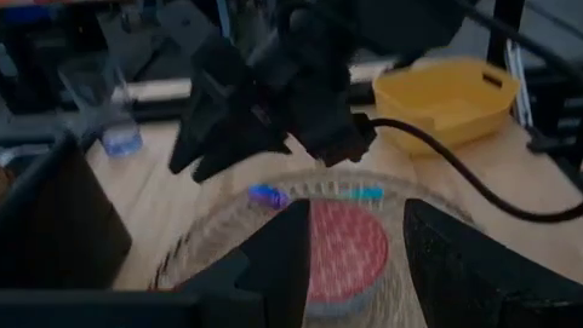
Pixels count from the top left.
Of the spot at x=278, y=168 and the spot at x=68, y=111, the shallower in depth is the spot at x=278, y=168.
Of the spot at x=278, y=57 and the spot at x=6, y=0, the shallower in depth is the spot at x=278, y=57.
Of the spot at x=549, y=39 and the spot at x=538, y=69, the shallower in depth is the spot at x=538, y=69.
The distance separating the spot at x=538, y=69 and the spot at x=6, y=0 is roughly 308.0 cm.
